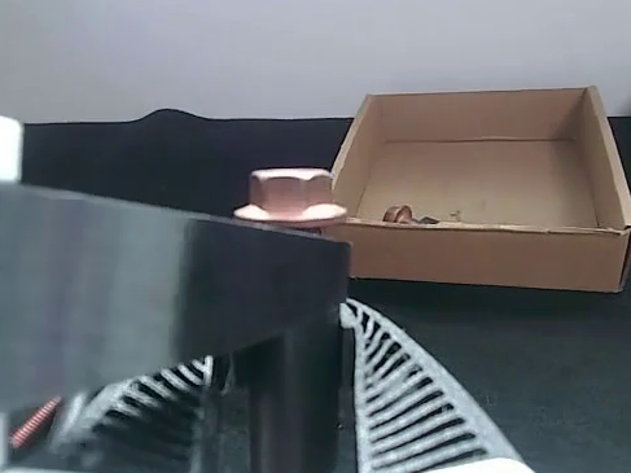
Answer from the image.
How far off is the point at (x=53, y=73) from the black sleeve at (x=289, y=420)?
~49.1 cm
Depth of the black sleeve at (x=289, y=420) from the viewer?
12.2 cm.
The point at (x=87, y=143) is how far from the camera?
The camera is 51.5 cm from the point at (x=87, y=143).
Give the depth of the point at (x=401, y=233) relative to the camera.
Around 29.3 cm.
